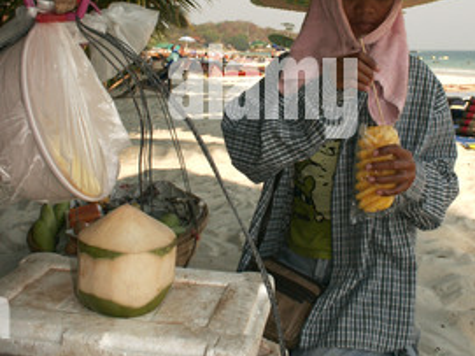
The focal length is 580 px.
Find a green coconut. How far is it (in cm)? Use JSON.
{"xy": [125, 263], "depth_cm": 75.5}
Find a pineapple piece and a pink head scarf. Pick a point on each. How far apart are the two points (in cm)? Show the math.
Pineapple piece: at (365, 158), depth ~ 103.8 cm
Pink head scarf: at (344, 41), depth ~ 116.8 cm
Gap across the image ~ 22.8 cm
Depth gap = 116.8 - 103.8 = 13.0 cm
Straight-line distance = sqrt(gap across the image**2 + depth gap**2) = sqrt(22.8**2 + 13.0**2) = 26.2 cm
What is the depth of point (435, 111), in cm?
126.5
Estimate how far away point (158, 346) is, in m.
0.72
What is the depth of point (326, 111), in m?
1.12
